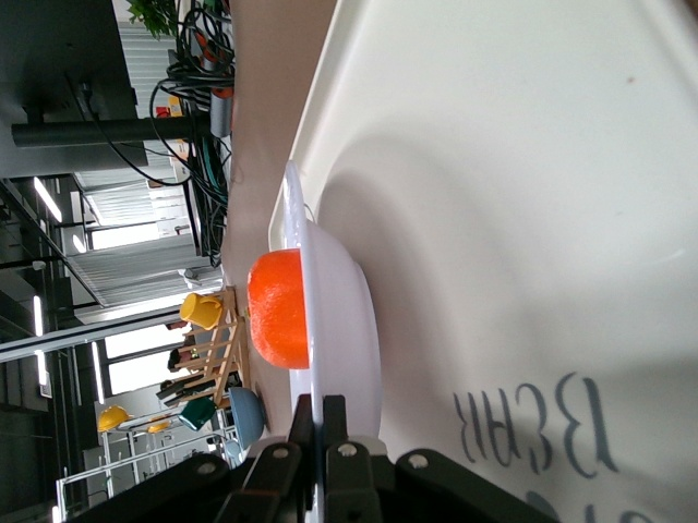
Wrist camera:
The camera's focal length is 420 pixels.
Along the camera's optical axis, how much farther is the surface at (287, 318) than the surface at (317, 430) (inches)? Leave out the unit. -> 3
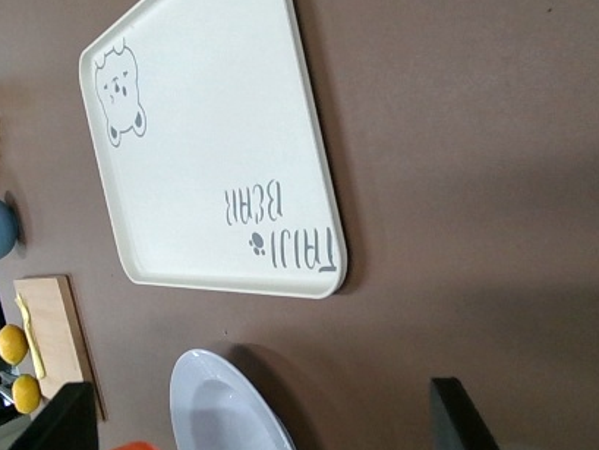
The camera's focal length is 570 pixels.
Along the camera's optical axis, how much farther is the surface at (375, 334) than the surface at (462, 156) (inches)? Leave out the unit. -> 3
